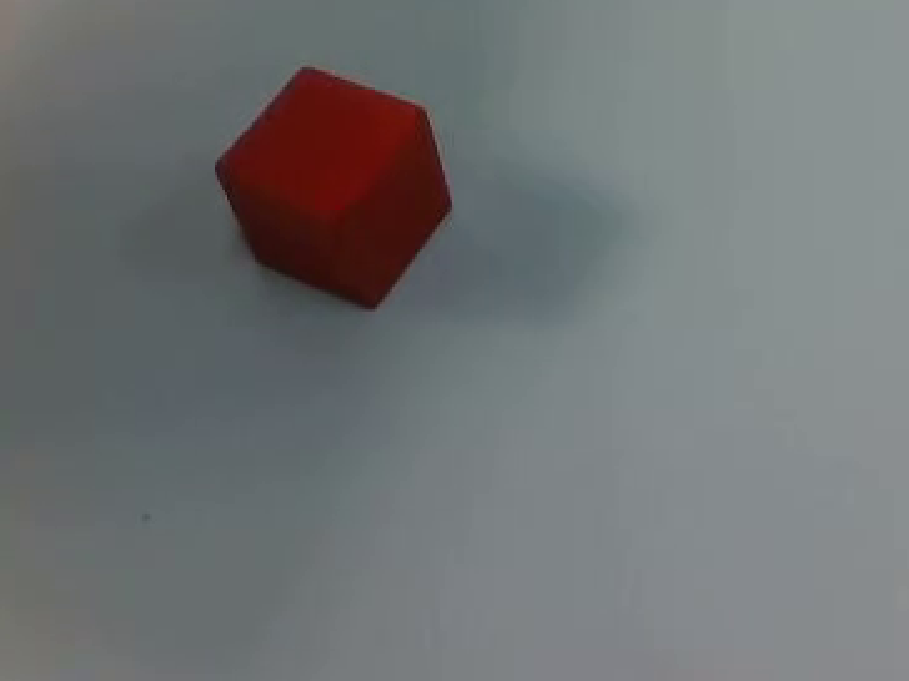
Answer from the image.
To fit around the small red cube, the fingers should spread 6.9cm.
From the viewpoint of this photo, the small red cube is 46.7cm away.
